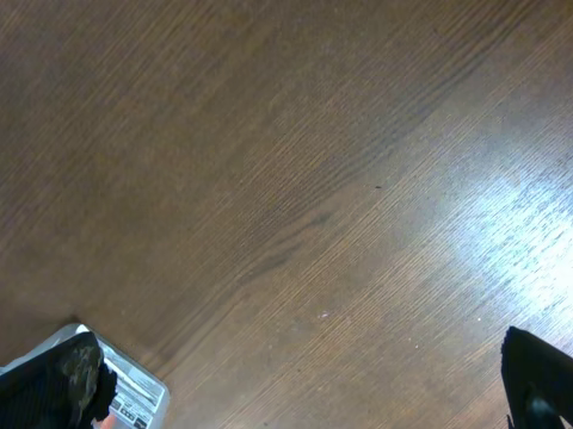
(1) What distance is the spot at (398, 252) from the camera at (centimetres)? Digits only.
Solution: 32.5
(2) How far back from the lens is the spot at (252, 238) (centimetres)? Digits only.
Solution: 32.2
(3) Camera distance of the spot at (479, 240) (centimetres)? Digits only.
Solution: 32.3
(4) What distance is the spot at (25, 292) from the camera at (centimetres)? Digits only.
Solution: 32.9
